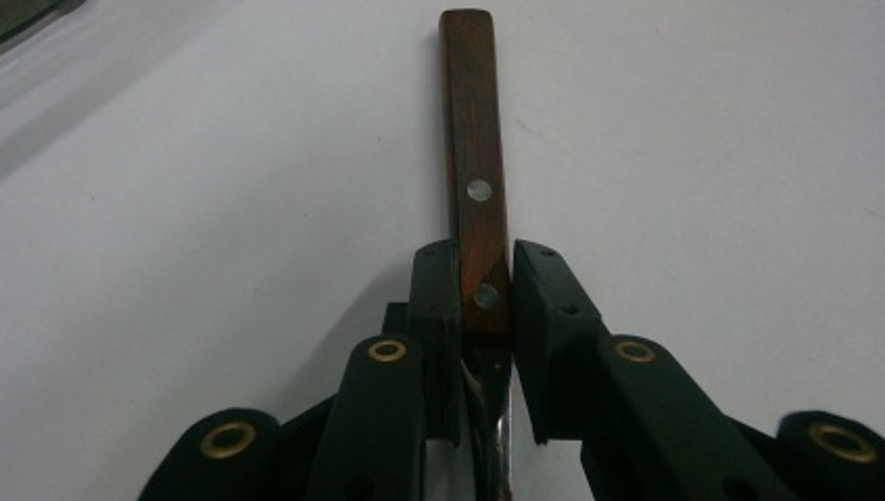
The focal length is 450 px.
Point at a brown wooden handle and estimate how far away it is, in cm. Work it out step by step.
Pixel: (476, 205)
Edge pixels: (450, 178), (502, 175)
Span in pixels = √((502 - 450)² + (178 - 175)²) = 52 px
Real span ≈ 1.1 cm
Distance from the camera = focal length × real span / span in pixels = 450 × 1.1 / 52 = 9.5 cm
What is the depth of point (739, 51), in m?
0.151
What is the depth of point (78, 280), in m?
0.103
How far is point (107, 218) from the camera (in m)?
0.109
